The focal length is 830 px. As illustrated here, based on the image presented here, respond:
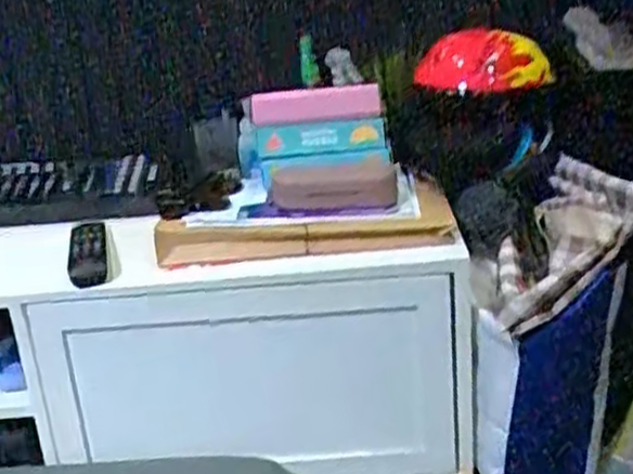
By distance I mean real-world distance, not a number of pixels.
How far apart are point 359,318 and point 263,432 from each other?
0.222 metres

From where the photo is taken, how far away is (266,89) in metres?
1.198

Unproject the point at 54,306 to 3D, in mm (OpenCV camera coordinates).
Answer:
(-339, 91, 1067)

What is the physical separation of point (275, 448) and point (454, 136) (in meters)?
0.500

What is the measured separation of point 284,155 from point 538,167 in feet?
1.153

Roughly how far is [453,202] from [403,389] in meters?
0.258

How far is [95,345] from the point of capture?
109.5 cm

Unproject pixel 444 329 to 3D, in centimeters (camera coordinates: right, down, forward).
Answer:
(16.5, 11.9, 106.9)

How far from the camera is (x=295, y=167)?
1135mm

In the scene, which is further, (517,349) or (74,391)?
(74,391)

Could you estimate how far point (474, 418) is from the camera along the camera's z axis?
1090 mm

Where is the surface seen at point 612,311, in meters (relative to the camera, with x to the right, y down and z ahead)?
(0.360, 0.090, 1.015)

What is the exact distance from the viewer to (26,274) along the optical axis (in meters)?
1.074

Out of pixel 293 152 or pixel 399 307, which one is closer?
pixel 399 307

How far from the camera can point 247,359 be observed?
3.627ft

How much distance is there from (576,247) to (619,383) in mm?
229

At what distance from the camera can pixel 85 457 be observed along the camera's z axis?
117.4cm

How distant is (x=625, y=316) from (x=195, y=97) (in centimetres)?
64.0

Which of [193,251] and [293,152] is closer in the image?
[193,251]

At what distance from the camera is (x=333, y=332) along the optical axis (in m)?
1.082

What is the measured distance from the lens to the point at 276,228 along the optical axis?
1062 mm
